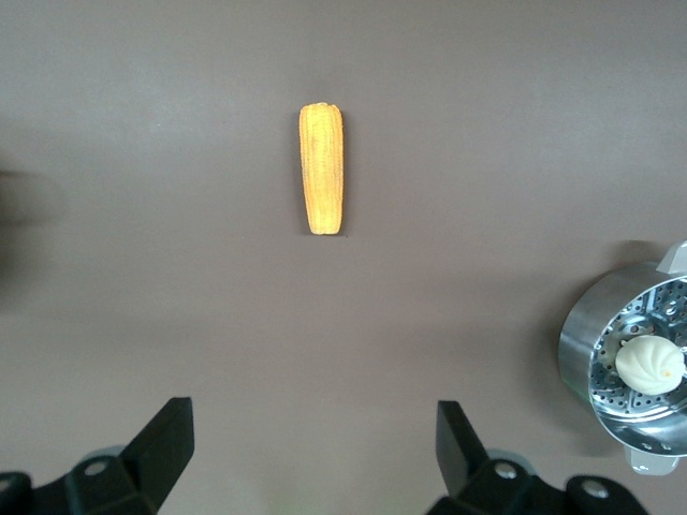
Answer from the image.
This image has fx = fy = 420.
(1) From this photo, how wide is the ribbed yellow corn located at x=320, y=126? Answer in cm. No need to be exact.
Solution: about 5 centimetres
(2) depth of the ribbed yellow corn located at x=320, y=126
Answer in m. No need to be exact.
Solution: about 0.48 metres
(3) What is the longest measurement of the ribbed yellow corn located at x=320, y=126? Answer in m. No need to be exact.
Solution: about 0.15 metres
